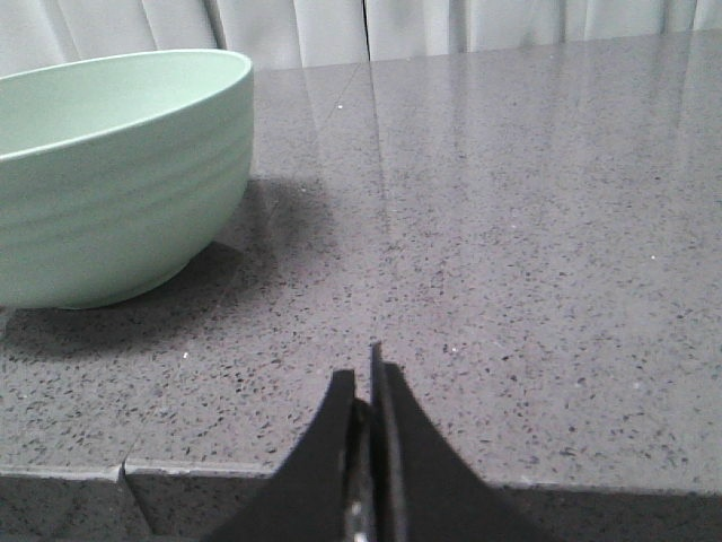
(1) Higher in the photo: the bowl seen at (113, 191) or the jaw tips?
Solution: In the photo, the bowl seen at (113, 191) appears higher than the jaw tips.
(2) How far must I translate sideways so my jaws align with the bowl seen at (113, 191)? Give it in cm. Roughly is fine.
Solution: Close to 10 cm left.
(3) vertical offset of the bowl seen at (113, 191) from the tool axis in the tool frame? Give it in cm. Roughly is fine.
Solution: It's 2 cm up in the gripper's frame.
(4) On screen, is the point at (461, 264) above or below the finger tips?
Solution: In the frame, the point at (461, 264) is above the finger tips.
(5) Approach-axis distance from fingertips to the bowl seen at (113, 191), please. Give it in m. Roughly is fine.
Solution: About 0.11 m along the axis.
